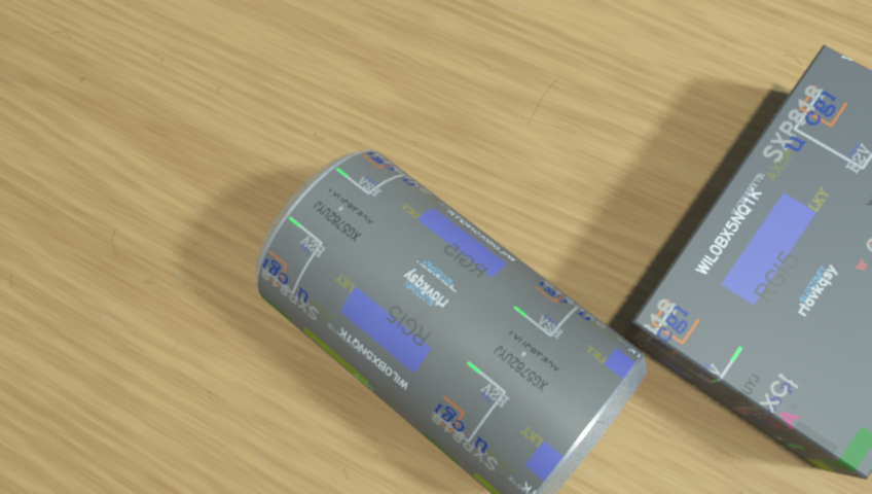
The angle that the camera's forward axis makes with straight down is 14°.
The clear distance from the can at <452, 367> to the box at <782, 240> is 0.5 centimetres.
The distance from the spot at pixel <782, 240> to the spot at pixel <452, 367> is 11.2 centimetres.
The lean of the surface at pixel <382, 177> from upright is 41°.
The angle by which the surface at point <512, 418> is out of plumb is 73°.
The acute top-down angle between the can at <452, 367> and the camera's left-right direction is 39°.
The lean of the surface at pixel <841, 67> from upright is 90°.
